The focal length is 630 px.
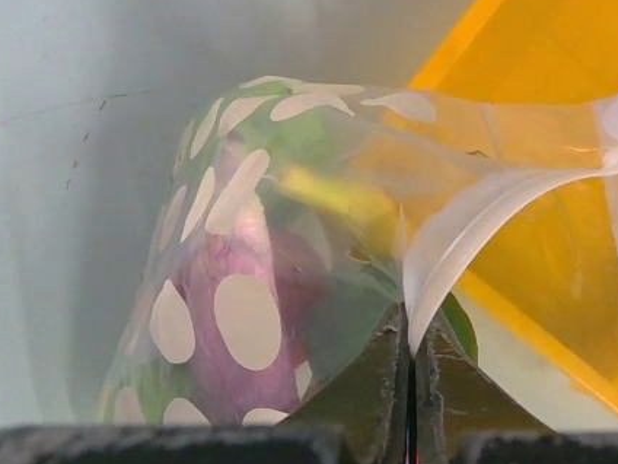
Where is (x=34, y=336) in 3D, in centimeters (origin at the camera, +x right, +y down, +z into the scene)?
(-13.7, 5.3, 34.7)

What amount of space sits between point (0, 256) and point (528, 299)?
0.295m

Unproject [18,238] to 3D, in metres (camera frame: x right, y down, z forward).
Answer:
(-0.145, 0.004, 0.350)

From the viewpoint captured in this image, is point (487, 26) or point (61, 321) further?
point (487, 26)

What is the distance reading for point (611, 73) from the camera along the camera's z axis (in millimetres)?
400

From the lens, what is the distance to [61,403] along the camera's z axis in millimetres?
346

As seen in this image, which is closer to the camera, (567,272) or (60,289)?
(60,289)

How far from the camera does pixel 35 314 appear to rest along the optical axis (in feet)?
1.142

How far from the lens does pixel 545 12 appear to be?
1.300ft

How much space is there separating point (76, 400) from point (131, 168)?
0.406 feet

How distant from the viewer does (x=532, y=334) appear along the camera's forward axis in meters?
0.318

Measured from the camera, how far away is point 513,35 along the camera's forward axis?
39.2cm

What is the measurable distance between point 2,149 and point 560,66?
33.0 centimetres

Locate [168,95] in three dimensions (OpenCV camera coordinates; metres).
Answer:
(-0.075, -0.075, 0.365)

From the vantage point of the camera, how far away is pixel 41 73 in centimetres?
35.7

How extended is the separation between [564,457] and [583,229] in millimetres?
394

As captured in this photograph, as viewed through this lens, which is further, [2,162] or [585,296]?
[585,296]

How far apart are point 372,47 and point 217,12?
91 mm

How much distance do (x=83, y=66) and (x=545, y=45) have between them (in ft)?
0.910

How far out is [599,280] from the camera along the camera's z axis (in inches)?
15.25

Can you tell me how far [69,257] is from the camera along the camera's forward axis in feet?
1.156
